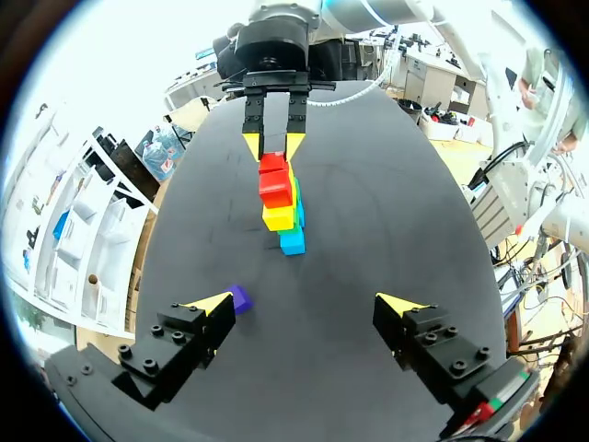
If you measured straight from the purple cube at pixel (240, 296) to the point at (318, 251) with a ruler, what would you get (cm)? 12.8 cm.
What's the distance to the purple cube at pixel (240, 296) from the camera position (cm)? 23.3 cm.
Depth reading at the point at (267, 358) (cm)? 21.3 cm.
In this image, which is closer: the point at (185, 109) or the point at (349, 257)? The point at (349, 257).
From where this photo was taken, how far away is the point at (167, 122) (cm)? 124.6 cm.
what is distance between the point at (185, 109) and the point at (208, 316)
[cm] 173.9 cm.
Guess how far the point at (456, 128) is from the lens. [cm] 131.5 cm.
